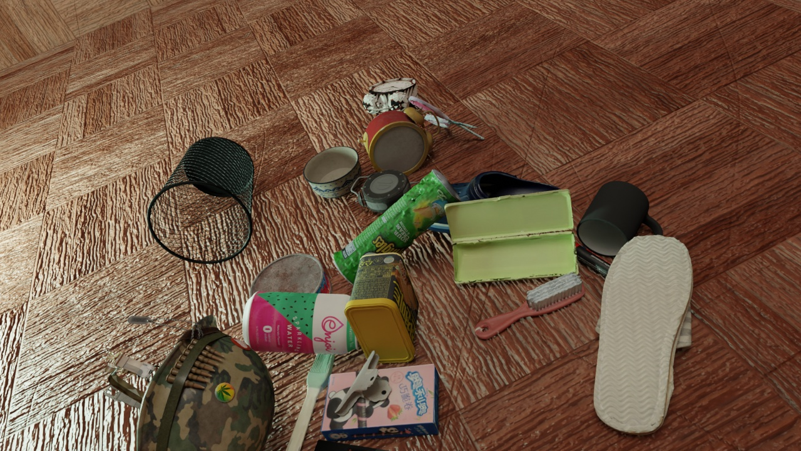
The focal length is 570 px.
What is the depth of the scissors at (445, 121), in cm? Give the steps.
Edge pixels: (408, 100), (484, 139)
Physical size across the line of sight ≈ 17.4 cm
Size in the image = √((484 − 408)² + (139 − 100)²) = 85 px
Distance from the camera = focal length × physical size / size in the image = 570 × 17.4 / 85 = 116.7 cm
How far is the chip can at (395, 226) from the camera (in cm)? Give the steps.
Edge pixels: (341, 274), (449, 183)
Physical size across the line of sight ≈ 22.6 cm
Size in the image = √((449 − 341)² + (274 − 183)²) = 141 px
Distance from the camera = focal length × physical size / size in the image = 570 × 22.6 / 141 = 91.4 cm
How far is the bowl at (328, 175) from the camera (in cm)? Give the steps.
Edge pixels: (303, 172), (360, 172)
Physical size across the line of sight ≈ 11.5 cm
Size in the image = 360 − 303 = 57 px
Distance from the camera = focal length × physical size / size in the image = 570 × 11.5 / 57 = 115.0 cm
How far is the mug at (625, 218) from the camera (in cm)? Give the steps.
Edge pixels: (576, 234), (648, 201)
Physical size across the line of sight ≈ 11.8 cm
Size in the image = √((648 − 576)² + (234 − 201)²) = 79 px
Distance from the camera = focal length × physical size / size in the image = 570 × 11.8 / 79 = 85.1 cm
